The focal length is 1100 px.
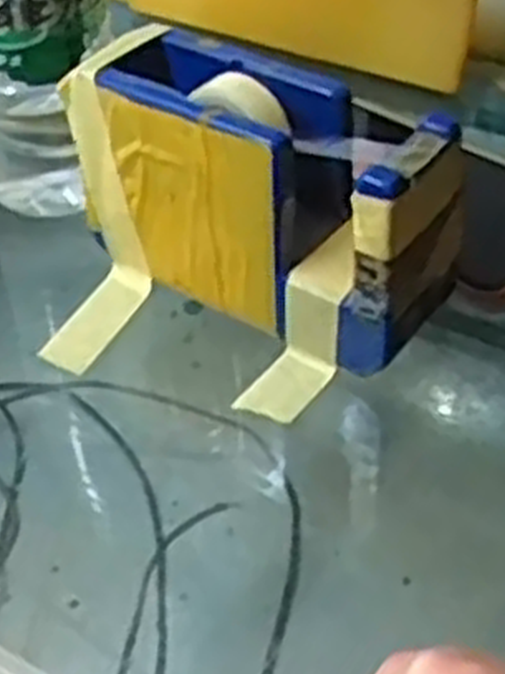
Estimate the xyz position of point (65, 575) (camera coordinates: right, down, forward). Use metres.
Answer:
(-0.088, 0.110, 0.531)

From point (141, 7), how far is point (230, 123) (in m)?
0.277

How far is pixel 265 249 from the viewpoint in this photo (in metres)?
0.364

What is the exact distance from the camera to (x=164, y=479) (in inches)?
22.50

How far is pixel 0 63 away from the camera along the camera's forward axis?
393 mm

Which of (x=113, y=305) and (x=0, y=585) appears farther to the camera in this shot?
(x=0, y=585)

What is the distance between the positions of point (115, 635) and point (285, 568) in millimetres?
83

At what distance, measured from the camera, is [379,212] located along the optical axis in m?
0.322

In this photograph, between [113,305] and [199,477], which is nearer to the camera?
[113,305]

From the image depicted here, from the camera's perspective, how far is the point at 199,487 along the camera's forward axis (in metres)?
0.567

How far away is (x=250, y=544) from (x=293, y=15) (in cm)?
26.0

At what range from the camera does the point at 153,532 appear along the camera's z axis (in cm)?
54.4

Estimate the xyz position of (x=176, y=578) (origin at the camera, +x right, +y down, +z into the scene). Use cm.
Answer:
(-3.5, 11.0, 52.5)

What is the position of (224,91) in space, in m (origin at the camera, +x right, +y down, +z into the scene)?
(-0.009, -0.080, 0.353)

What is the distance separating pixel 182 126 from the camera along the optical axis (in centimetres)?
35.3

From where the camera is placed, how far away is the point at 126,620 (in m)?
0.509

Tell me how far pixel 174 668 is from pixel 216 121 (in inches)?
9.99

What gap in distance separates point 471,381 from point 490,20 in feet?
0.628

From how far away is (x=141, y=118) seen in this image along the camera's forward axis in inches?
14.30
